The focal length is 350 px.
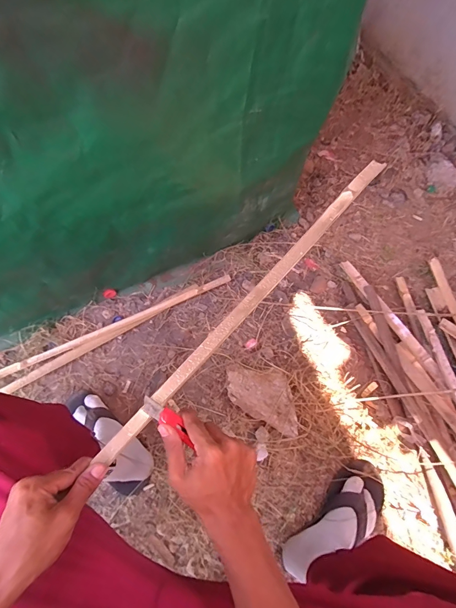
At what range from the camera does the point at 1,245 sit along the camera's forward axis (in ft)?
1.82

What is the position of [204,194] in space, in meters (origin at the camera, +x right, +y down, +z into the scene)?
(-0.046, -0.218, 0.686)

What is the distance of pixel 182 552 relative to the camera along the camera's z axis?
0.70 metres

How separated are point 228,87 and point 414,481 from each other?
0.85m

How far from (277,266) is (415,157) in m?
1.01

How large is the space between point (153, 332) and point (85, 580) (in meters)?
0.58

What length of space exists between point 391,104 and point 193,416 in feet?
4.69

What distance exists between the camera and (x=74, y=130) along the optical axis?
1.517ft

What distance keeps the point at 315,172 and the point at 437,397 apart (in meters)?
0.82

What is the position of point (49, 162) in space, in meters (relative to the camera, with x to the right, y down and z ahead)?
(-0.249, -0.197, 0.482)

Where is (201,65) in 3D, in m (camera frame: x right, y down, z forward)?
(-0.036, -0.323, 0.470)

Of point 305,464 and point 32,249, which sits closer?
point 32,249

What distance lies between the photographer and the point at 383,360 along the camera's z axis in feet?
2.77

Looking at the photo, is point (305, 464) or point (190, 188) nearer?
point (190, 188)

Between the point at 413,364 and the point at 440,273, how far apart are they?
287mm

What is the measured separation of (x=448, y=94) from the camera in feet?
4.17

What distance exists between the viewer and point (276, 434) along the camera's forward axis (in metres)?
0.78

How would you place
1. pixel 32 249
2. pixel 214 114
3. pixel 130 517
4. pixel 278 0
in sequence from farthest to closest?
pixel 130 517 > pixel 32 249 > pixel 214 114 > pixel 278 0

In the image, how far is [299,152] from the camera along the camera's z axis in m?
0.76

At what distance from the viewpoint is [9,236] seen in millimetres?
548

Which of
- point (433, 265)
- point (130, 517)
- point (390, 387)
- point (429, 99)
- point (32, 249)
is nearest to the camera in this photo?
point (32, 249)

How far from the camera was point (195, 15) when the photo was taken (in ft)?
1.36

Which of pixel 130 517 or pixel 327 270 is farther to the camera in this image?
pixel 327 270
